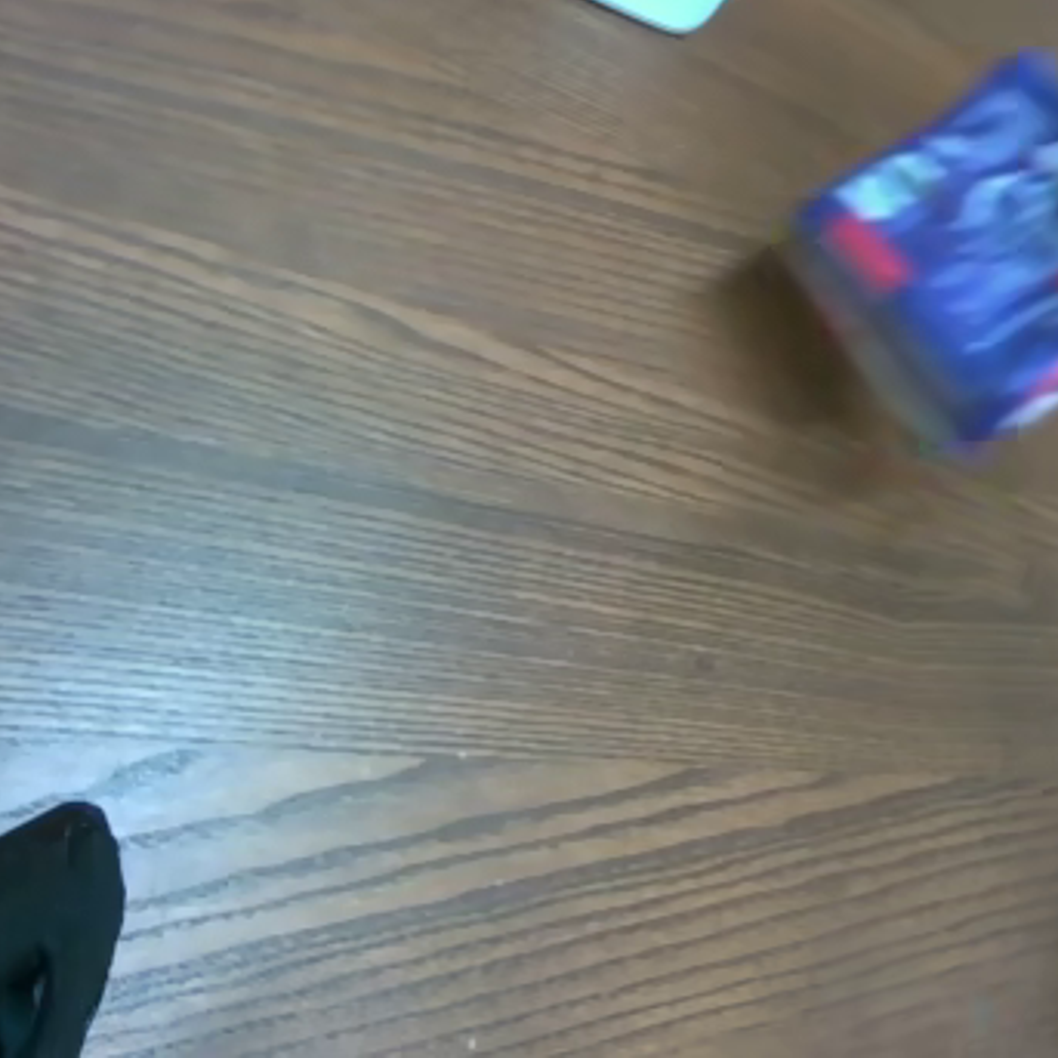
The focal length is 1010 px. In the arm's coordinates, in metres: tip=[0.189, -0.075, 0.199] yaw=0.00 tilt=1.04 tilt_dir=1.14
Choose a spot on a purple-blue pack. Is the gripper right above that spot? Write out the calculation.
Purple-blue pack: at (948, 245)
Where the gripper would land: (129, 927)
Gap right in the picture ≈ 0.228 m
Gap up in the picture ≈ 0.255 m
Picture right, in the arm's axes = (cos(yaw), sin(yaw)) = (cos(0.00), sin(0.00)) = (1.000, 0.000)
Picture up, in the arm's axes = (-sin(yaw), cos(yaw)) = (0.000, 1.000)
Move = gap right · picture right + gap up · picture up = 0.228 · (1.000, 0.000) + 0.255 · (0.000, 1.000) = (0.228, 0.255) m
Goal = tip + move = (0.189, -0.075) + (0.228, 0.255) = (0.417, 0.180) m
Length of the move = √(0.228² + 0.255²) = 0.342 m
Lined up (within 0.02 m)? 0.342 ≥ 0.02, so no
